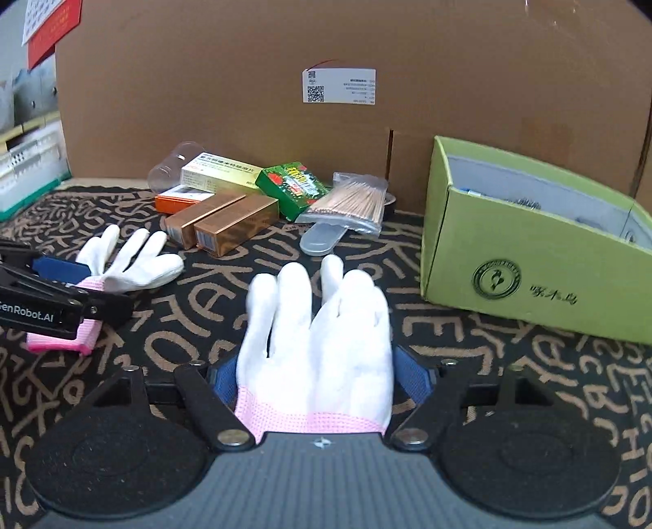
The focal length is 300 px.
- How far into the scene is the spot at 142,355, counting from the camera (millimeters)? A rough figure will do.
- 160 mm.
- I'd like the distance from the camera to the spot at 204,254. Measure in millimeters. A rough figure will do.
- Depth: 248 mm.
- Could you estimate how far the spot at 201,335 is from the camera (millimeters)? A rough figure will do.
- Estimated at 178 mm.
